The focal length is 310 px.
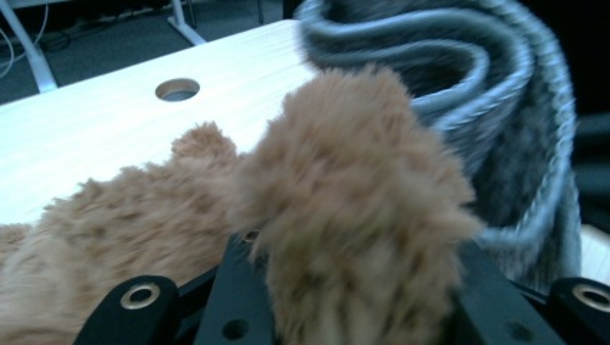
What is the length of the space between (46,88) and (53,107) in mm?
1427

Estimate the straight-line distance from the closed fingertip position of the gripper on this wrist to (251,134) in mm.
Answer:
215

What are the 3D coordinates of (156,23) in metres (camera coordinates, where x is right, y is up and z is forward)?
(-0.934, 0.937, 1.947)

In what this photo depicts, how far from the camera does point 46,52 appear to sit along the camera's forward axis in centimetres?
163.6

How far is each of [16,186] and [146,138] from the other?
10.5cm

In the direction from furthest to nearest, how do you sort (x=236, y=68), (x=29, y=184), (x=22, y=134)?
(x=236, y=68) > (x=22, y=134) > (x=29, y=184)

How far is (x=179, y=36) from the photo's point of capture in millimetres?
1840

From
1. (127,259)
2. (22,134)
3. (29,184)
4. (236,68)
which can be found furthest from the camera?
(236,68)

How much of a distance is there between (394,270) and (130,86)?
39.1cm

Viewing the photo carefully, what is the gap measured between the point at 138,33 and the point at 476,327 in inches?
87.82

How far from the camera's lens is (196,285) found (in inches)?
2.94

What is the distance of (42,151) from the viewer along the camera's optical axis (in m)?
0.284

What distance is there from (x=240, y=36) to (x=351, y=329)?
0.478m

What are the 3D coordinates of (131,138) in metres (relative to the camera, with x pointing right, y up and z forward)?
(-0.168, 0.033, 0.301)

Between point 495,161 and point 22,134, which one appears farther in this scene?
point 22,134

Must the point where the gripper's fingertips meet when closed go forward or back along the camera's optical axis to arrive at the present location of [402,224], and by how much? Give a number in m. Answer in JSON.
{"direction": "back", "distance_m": 0.050}

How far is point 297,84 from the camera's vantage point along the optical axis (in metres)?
0.382

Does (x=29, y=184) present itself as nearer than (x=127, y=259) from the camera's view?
No

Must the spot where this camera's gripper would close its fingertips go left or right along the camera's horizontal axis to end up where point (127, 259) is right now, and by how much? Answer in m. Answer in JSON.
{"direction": "left", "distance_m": 0.068}

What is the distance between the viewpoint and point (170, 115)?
328 mm

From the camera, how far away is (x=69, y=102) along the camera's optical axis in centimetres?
33.6

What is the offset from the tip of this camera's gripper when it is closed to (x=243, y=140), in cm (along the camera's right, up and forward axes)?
(-6.9, 3.9, 19.3)

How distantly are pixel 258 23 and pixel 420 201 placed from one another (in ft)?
7.211

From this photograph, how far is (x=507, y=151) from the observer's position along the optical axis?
0.114m

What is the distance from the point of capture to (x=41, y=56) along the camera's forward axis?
156.8 centimetres

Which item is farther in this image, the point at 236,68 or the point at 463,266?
the point at 236,68

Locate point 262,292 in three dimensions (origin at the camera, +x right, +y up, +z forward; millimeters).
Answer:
(-8, -24, 61)
